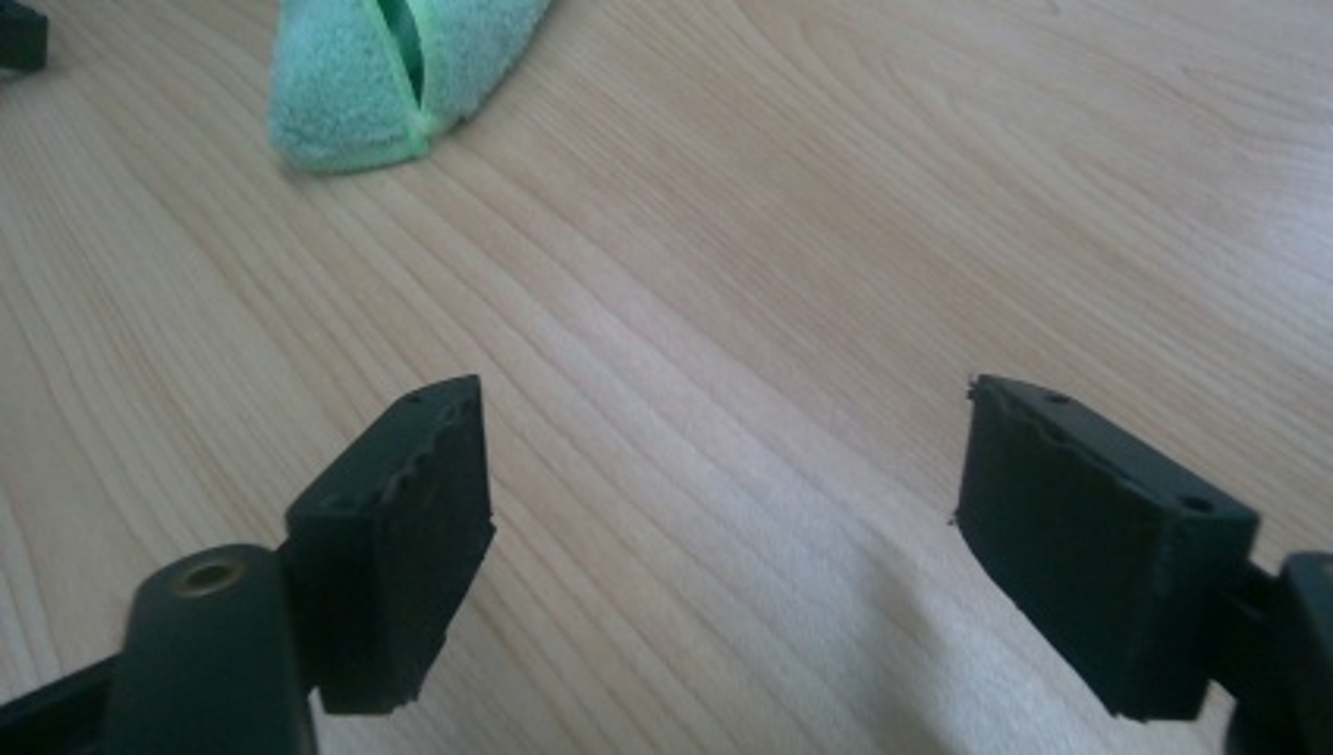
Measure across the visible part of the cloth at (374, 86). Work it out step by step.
Physical size ~ 6.1 cm
Edge pixels: (271, 86), (498, 86)
Apparent size = 498 - 271 = 227 px
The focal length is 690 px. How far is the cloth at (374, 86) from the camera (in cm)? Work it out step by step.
Depth = focal length * physical size / apparent size = 690 * 6.1 / 227 = 18.5 cm
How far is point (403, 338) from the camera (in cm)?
16.8
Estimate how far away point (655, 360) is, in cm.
15.8
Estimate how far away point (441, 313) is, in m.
0.17
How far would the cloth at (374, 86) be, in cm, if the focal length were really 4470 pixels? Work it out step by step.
Depth = focal length * physical size / apparent size = 4470 * 6.1 / 227 = 120.1 cm
